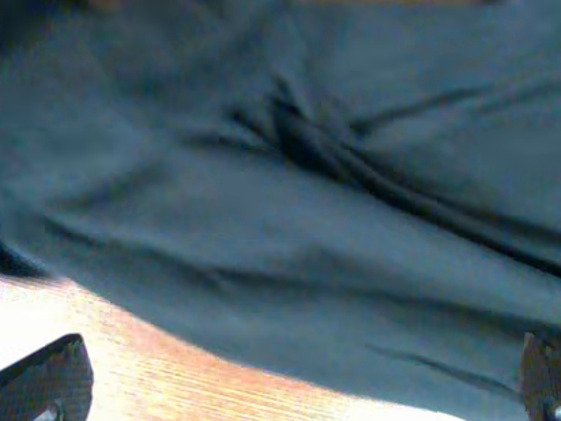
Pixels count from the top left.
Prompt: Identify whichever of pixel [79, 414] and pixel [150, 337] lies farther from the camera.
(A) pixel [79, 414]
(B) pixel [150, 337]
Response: B

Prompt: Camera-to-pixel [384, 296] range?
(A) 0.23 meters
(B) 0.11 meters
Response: A

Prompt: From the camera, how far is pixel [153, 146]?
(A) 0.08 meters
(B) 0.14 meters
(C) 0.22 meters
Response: C

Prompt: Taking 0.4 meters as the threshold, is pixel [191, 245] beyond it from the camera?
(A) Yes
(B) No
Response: B

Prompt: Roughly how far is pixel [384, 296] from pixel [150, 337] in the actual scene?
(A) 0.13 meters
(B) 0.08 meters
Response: A

